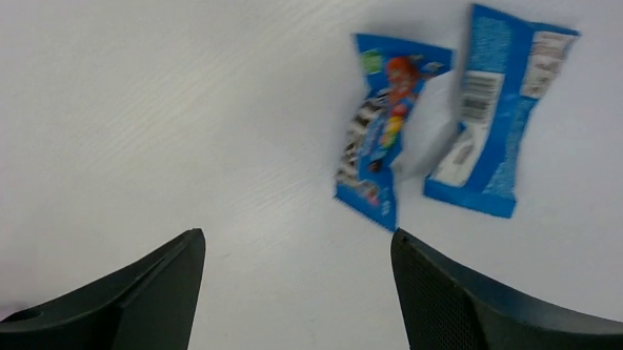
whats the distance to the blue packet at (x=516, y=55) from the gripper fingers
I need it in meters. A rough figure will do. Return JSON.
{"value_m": 0.19}
